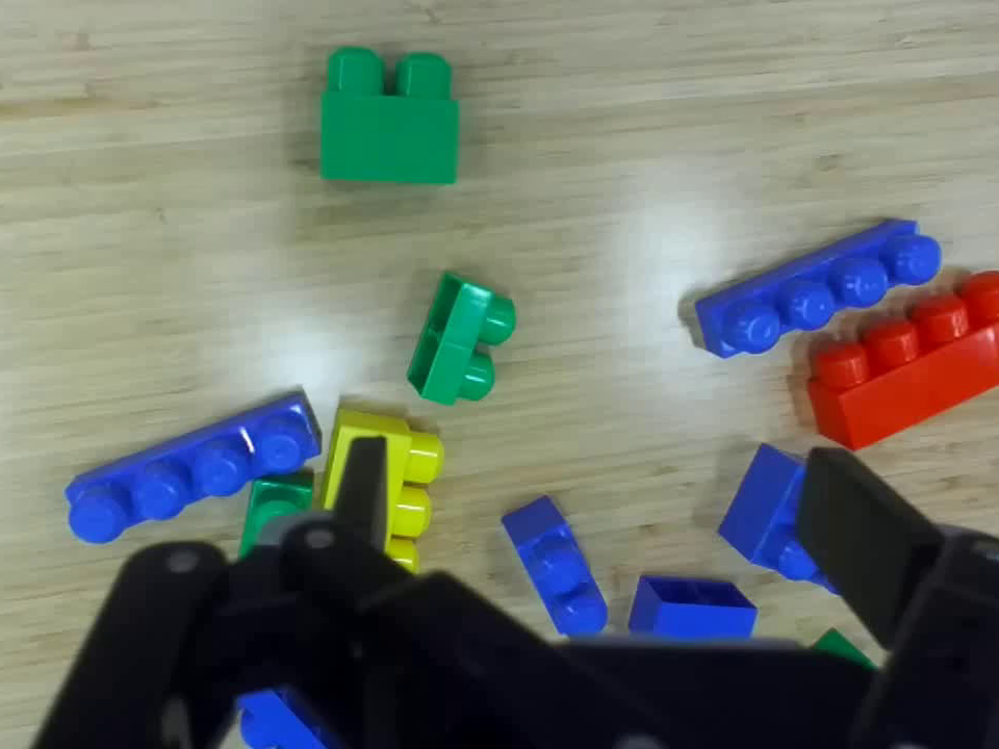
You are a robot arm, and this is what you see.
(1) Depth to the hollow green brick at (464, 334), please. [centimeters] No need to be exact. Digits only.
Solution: 39
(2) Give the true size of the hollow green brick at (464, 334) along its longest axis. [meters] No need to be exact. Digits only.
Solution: 0.06
